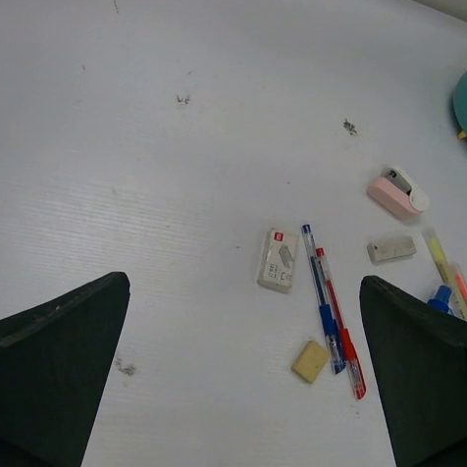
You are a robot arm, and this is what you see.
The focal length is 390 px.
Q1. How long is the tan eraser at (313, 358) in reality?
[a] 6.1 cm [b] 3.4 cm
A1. b

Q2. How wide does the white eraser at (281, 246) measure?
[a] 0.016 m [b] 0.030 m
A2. b

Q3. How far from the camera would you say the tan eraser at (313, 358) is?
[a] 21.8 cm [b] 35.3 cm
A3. b

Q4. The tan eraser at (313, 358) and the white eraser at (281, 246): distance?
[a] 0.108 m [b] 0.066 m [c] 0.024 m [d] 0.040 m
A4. a

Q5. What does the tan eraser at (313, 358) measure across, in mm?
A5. 24 mm

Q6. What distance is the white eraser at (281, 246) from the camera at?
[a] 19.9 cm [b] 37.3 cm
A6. b

